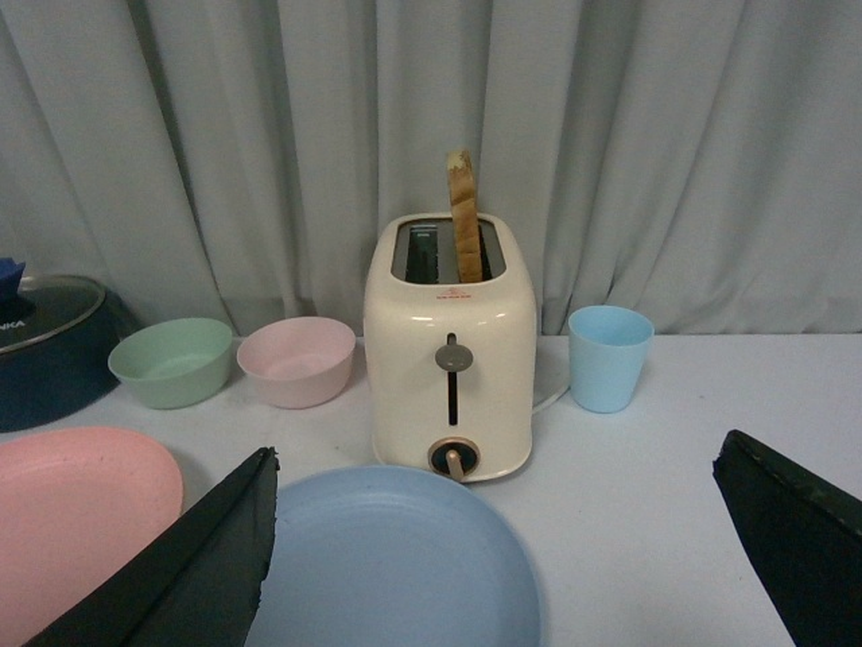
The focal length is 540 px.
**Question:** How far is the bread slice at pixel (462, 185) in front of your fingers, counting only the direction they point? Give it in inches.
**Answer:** 12.8 in.

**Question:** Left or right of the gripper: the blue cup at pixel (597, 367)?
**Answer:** Right.

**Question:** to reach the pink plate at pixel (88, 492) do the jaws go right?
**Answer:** Nope.

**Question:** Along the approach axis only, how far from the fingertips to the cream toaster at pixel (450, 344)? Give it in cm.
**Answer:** 22.3 cm.

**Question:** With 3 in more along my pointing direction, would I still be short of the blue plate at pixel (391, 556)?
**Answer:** Yep.

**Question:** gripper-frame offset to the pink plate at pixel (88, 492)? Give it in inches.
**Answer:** Left: 11.3 in, down: 10.2 in and forward: 9.0 in.

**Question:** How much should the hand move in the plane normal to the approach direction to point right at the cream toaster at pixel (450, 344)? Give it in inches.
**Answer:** Right: 0.1 in and down: 4.5 in.

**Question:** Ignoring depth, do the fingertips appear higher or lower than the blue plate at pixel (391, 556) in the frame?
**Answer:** Higher.

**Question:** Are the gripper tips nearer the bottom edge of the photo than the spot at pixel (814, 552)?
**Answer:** Nope.

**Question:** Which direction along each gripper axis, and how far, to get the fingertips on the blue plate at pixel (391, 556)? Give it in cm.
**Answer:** Left: 3.7 cm, down: 25.4 cm and forward: 16.9 cm.

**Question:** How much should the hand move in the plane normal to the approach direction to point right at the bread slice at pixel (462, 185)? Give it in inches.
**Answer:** Right: 0.6 in and down: 1.5 in.

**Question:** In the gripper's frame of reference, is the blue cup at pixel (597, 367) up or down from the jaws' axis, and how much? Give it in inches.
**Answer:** Down: 7.9 in.

